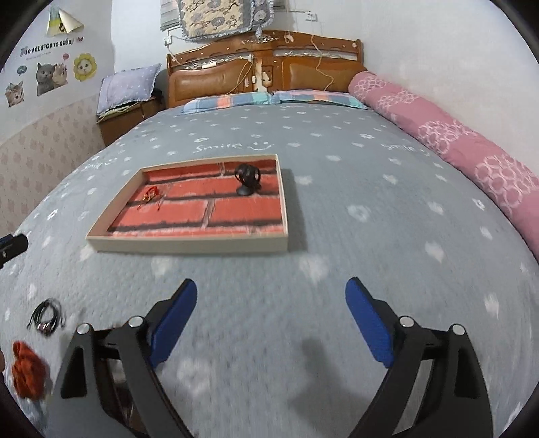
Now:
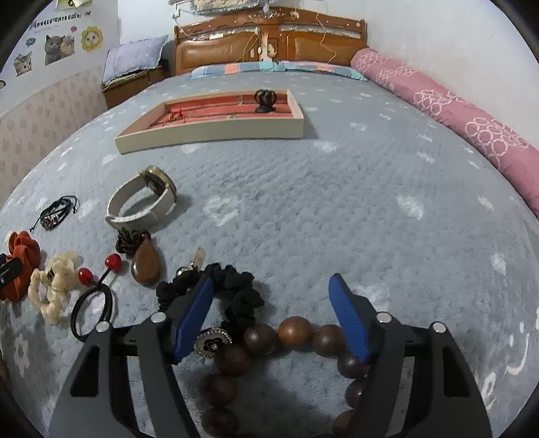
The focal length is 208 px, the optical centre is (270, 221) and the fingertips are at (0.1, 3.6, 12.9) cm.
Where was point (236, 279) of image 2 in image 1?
out of view
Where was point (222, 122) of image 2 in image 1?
[192, 238]
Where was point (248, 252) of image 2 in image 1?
[221, 426]
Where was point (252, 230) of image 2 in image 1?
[223, 404]
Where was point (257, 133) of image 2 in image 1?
[233, 248]
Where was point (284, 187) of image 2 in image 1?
[257, 351]
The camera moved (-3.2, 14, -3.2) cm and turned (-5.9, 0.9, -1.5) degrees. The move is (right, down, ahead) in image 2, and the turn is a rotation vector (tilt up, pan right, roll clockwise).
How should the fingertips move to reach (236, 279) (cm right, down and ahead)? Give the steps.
Match in image 1: out of view, so can't triangulate
Estimated depth ≈ 12.0 cm
Right of the camera ≈ -2.1 cm
Down from the camera ≈ 3.5 cm
Offset = (right, down, depth) - fingertips = (-2.1, 3.5, 12.0) - (0.1, 3.6, 12.9) = (-2.2, -0.1, -0.9) cm
Between the fingers? maybe
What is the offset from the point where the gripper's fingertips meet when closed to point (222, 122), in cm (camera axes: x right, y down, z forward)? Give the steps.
Match in image 1: (192, 238)
Lens distortion: too large to triangulate
Estimated depth ≈ 27.5 cm
Right of the camera ≈ -7.1 cm
Down from the camera ≈ -14.5 cm
Offset = (right, down, depth) - fingertips = (-7.1, -14.5, 27.5) - (0.1, 3.6, 12.9) = (-7.2, -18.1, 14.6) cm
Between the fingers? no
